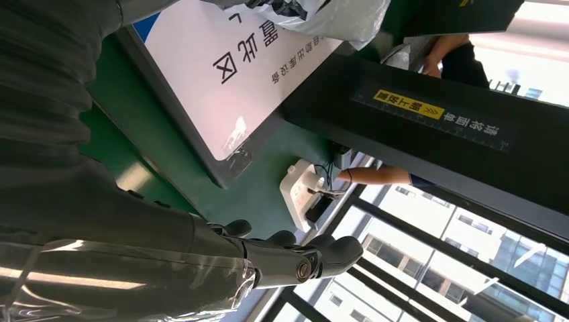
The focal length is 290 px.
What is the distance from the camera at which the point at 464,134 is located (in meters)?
0.351

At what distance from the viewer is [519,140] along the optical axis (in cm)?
32.9

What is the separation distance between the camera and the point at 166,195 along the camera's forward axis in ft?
1.255

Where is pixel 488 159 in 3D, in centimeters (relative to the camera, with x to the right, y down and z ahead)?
(23.4, -0.5, 32.6)

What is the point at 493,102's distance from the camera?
366 millimetres

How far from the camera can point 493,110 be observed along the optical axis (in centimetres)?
36.0

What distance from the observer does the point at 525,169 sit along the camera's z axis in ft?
1.016

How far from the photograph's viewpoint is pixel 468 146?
34.1cm

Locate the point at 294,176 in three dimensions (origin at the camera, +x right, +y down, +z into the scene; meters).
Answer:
(0.024, 0.024, 0.606)

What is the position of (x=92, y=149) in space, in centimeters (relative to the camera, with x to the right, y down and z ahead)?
(-19.2, -1.5, 28.8)

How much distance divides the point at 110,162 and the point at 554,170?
0.470m

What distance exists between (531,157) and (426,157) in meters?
0.105

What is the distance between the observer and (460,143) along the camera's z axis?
346 millimetres

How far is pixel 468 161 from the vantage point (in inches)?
13.04
